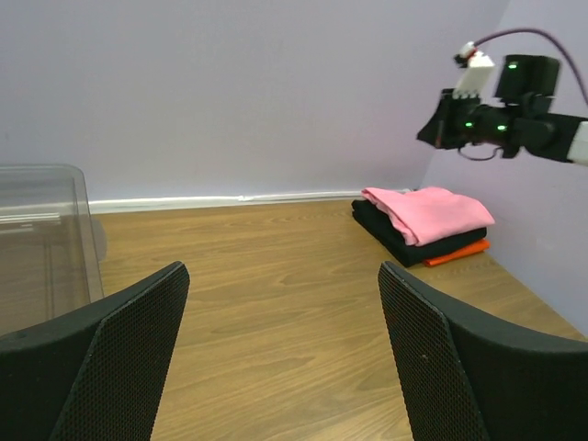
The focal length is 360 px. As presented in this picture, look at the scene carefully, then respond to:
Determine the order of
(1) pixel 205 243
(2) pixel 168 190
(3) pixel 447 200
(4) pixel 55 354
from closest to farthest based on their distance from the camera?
1. (4) pixel 55 354
2. (1) pixel 205 243
3. (2) pixel 168 190
4. (3) pixel 447 200

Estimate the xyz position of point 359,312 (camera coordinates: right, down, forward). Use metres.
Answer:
(0.107, 0.148, 0.611)

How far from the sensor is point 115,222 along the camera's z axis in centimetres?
64.5

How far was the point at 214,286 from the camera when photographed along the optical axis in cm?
58.2

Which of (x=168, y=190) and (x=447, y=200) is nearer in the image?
(x=168, y=190)

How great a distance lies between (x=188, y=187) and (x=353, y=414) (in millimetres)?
531

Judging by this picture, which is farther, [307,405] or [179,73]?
[179,73]

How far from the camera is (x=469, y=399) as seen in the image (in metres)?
0.072

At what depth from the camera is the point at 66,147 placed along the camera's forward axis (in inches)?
23.82

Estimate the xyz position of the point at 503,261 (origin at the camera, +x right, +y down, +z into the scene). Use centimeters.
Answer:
(51.3, 8.8, 88.4)

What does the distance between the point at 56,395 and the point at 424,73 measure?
927 millimetres

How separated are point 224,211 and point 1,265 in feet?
1.233

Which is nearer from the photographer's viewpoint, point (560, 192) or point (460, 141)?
point (460, 141)

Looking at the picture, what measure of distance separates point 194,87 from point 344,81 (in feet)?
1.028

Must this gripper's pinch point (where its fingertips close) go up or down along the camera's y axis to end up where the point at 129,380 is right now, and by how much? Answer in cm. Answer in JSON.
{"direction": "down", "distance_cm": 2.7}

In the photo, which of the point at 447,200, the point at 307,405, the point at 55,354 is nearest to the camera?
the point at 55,354

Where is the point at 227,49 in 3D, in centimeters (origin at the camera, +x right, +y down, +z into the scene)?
(-12.0, -30.5, 61.7)

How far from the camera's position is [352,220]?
0.849 meters

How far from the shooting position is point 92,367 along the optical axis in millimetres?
82

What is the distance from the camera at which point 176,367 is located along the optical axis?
457mm

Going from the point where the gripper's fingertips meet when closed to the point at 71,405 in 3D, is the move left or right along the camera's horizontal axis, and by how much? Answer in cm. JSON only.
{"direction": "left", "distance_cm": 4.1}

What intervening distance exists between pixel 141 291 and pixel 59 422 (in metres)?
0.042

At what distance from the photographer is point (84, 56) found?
21.12 inches

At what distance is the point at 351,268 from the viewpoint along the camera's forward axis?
0.700m

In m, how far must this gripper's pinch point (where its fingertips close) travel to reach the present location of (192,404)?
0.359

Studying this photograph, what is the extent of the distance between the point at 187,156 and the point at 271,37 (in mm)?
273

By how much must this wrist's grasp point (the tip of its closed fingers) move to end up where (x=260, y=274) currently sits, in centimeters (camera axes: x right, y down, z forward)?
(-5.8, 6.8, 48.0)
